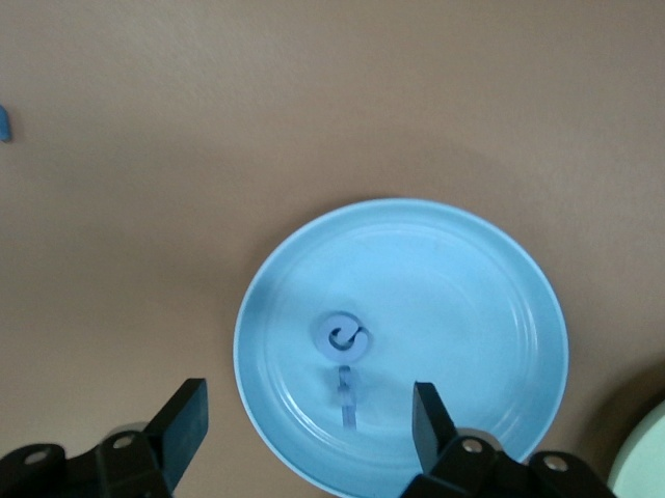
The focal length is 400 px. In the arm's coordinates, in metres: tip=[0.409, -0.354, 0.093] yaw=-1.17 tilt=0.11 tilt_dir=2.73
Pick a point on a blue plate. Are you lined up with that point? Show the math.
Blue plate: at (477, 269)
Where the gripper would land: (330, 329)
Gap right in the image ≈ 0.090 m
Gap up in the image ≈ 0.037 m
Image right, in the arm's axes = (cos(yaw), sin(yaw)) = (cos(-1.17), sin(-1.17)) = (0.390, -0.921)
Image up, in the arm's axes = (-sin(yaw), cos(yaw)) = (0.921, 0.390)
Move = gap right · image right + gap up · image up = 0.090 · (0.390, -0.921) + 0.037 · (0.921, 0.390) = (0.069, -0.068) m
New position = tip + move = (0.409, -0.354) + (0.069, -0.068) = (0.478, -0.422) m
Length of the move = √(0.069² + (-0.068)²) = 0.097 m
Lined up (within 0.02 m)? 0.097 ≥ 0.02, so no
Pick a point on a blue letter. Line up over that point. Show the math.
Blue letter: at (343, 338)
Where the gripper would land: (330, 329)
Gap right in the image ≈ 0.008 m
Gap up in the image ≈ -0.007 m
Image right, in the arm's axes = (cos(yaw), sin(yaw)) = (cos(-1.17), sin(-1.17)) = (0.390, -0.921)
Image up, in the arm's axes = (-sin(yaw), cos(yaw)) = (0.921, 0.390)
Move = gap right · image right + gap up · image up = 0.008 · (0.390, -0.921) + (-0.007) · (0.921, 0.390) = (-0.003, -0.010) m
New position = tip + move = (0.409, -0.354) + (-0.003, -0.010) = (0.406, -0.364) m
Length of the move = √((-0.003)² + (-0.010)²) = 0.010 m
Lined up before moving (within 0.02 m)? 0.010 < 0.02, so yes
